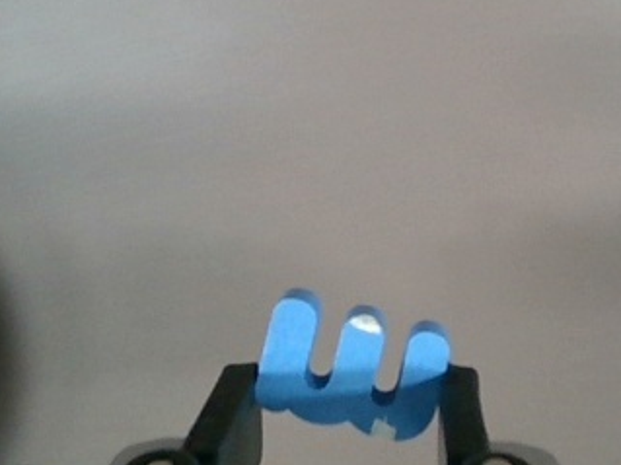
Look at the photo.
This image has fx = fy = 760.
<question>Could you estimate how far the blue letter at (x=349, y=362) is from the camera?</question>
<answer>158 mm</answer>
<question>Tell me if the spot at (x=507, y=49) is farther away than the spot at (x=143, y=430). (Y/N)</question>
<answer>N</answer>
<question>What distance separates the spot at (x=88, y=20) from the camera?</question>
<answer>298 mm</answer>
